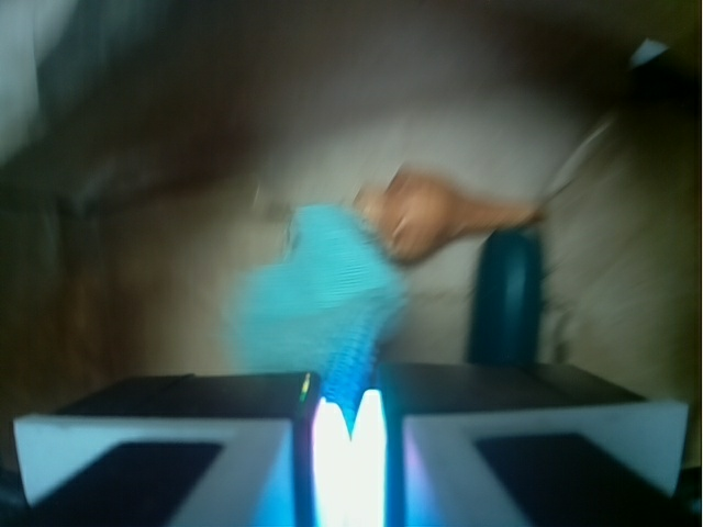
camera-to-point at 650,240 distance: 13.0 cm.
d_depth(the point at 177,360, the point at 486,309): 2.6 cm.
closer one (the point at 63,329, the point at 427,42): The point at 427,42.
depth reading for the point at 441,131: 14.0 cm.
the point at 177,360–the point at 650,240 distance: 19.8 cm.
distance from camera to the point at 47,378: 13.9 cm.
